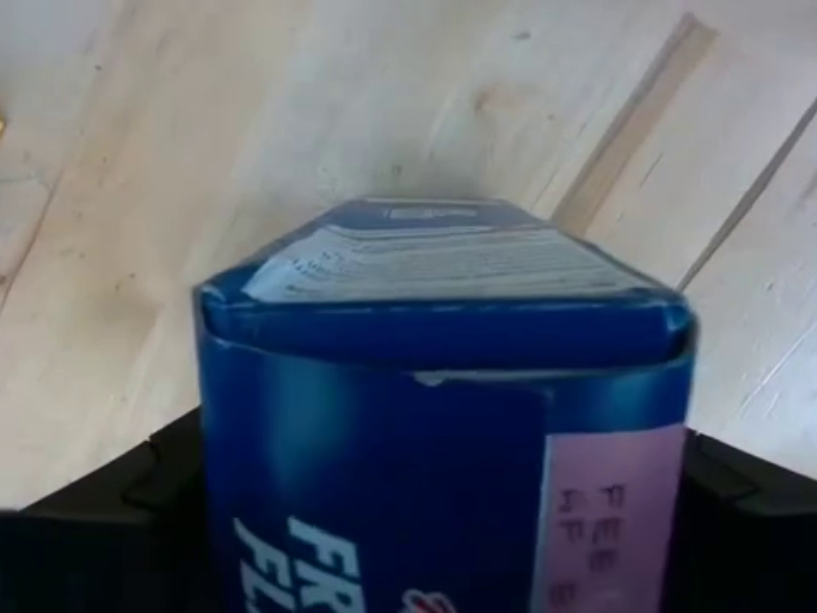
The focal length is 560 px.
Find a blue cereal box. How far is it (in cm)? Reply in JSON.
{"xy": [445, 392], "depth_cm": 4.9}
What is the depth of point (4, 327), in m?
0.176
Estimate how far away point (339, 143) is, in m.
0.158
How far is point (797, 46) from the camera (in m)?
0.147
